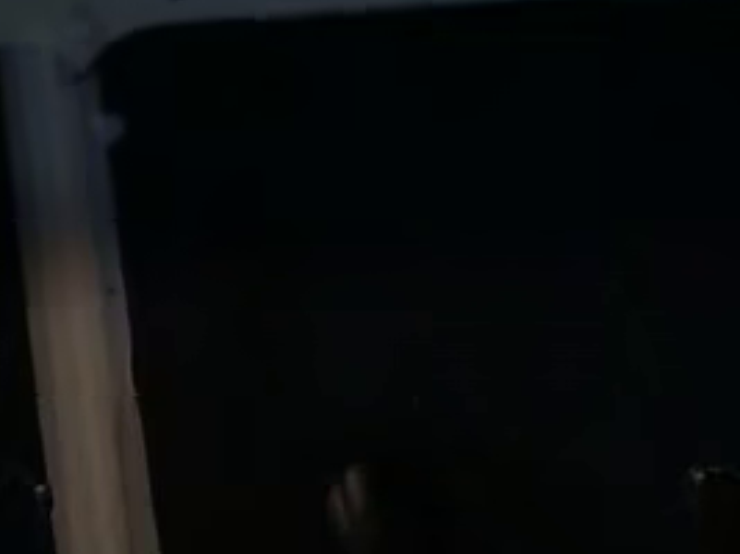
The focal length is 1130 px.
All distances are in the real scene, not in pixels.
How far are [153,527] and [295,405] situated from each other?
4.30 inches

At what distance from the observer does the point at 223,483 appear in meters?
0.641

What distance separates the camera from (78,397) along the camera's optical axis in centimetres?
64.3

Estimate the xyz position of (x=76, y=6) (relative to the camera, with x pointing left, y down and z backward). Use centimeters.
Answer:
(17.7, -16.2, -66.9)

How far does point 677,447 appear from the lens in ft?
2.154

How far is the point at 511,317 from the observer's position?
0.658 metres

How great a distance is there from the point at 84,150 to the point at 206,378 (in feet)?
0.502

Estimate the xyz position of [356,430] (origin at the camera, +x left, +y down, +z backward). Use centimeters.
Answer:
(0.8, 8.9, -64.7)

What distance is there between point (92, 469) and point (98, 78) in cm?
23.2

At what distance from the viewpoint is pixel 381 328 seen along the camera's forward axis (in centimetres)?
65.3

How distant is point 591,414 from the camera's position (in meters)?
0.653

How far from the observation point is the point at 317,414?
64.7 centimetres

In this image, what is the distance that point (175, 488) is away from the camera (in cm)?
64.0

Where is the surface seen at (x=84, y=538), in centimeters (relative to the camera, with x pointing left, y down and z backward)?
(16.7, 15.3, -63.6)

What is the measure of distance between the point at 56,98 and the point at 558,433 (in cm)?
35.4

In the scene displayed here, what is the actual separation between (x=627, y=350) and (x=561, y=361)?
0.127 feet

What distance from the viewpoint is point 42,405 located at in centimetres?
63.9

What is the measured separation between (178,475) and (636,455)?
26.3 centimetres
